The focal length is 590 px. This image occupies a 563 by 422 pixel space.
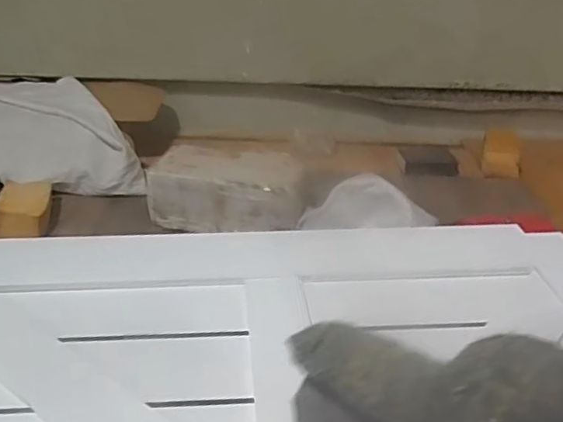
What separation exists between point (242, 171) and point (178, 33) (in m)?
0.49

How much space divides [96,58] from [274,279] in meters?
1.01

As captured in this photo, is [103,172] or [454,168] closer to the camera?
[103,172]

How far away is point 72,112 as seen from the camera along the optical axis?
104.1 centimetres

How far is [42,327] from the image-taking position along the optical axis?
0.32 m

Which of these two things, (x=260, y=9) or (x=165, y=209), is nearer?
(x=165, y=209)

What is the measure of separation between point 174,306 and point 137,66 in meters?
1.00

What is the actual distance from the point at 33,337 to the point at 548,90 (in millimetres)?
1168

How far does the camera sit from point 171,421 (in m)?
0.27

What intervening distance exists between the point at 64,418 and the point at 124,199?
76.0 cm

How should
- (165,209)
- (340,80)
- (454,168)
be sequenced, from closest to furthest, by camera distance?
(165,209) < (454,168) < (340,80)

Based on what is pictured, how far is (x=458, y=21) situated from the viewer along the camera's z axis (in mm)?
1190

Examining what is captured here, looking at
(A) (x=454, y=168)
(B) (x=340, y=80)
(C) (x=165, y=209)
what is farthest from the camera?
(B) (x=340, y=80)

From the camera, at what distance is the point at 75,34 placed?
3.947ft

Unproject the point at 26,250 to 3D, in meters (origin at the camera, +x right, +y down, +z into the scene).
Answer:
(-0.181, 0.028, 0.408)

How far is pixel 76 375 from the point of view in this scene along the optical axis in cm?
28.9

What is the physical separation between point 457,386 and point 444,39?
1166mm

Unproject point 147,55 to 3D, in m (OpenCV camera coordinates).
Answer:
(-0.283, -0.328, 1.232)

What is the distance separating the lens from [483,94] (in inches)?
48.89

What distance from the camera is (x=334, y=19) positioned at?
46.98 inches

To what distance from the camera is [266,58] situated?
4.007ft

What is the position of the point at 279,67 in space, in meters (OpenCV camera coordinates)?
(-0.005, -0.296, 1.222)

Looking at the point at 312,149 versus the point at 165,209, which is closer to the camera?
the point at 165,209
